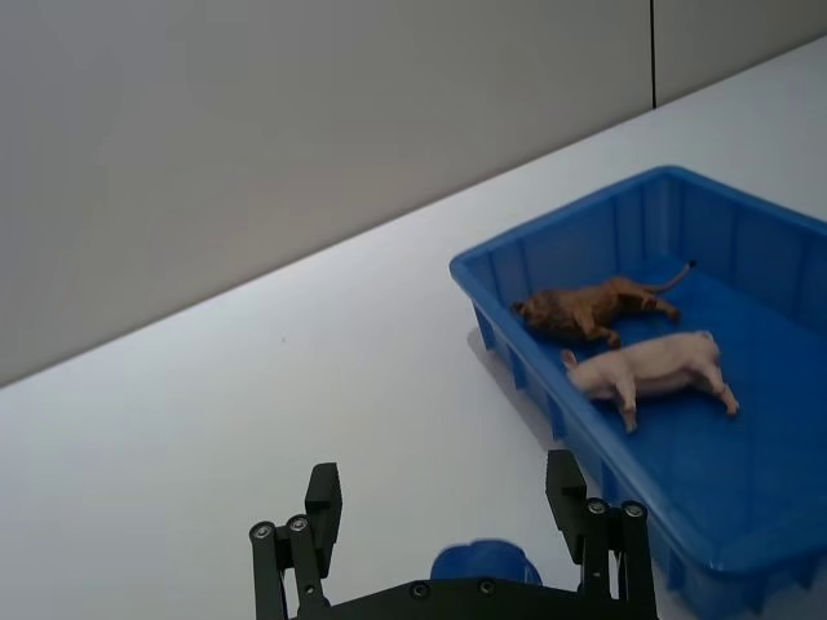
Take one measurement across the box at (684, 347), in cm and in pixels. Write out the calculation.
Actual size ≈ 23.8 cm
Endpoints: (609, 187), (797, 585)
Size in pixels = √((797 − 609)² + (585 − 187)²) = 440 px
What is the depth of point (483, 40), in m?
0.506
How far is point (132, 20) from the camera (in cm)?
40.2
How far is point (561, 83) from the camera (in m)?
0.554
